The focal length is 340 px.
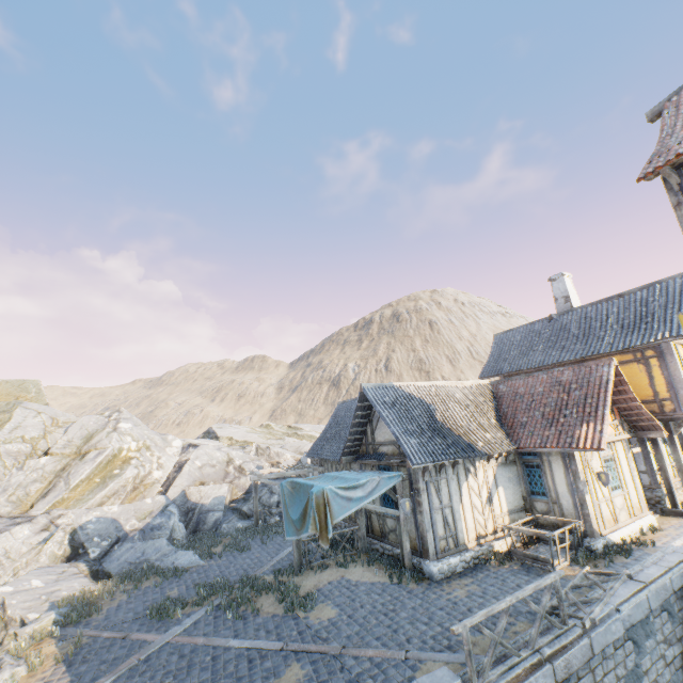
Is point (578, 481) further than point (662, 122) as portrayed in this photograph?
Yes

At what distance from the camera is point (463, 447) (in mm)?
12484

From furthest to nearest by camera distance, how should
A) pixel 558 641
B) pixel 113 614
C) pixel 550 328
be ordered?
pixel 550 328, pixel 113 614, pixel 558 641

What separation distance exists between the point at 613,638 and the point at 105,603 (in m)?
14.4

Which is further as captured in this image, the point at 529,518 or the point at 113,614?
the point at 529,518

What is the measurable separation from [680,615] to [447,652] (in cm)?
727

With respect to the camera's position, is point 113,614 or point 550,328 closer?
point 113,614

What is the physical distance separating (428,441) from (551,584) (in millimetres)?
5306

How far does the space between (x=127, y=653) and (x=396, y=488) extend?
828cm

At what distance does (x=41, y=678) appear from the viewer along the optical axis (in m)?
7.73

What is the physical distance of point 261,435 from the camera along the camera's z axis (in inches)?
1357

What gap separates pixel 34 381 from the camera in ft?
87.1

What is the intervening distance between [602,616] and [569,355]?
1220cm

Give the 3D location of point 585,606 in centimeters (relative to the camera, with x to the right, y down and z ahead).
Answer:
(596, 648, 834)

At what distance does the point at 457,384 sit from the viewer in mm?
16359

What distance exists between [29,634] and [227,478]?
1357cm

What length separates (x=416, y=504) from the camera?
458 inches

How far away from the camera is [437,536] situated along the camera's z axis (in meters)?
11.2

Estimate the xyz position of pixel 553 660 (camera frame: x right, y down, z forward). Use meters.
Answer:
(4.16, 6.25, 6.70)

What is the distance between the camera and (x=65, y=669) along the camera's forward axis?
7.95m

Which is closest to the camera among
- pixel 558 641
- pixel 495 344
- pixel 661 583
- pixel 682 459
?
pixel 558 641

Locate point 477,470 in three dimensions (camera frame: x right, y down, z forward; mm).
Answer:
(5142, 4860, 12906)

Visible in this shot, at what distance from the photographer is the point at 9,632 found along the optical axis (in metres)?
9.58
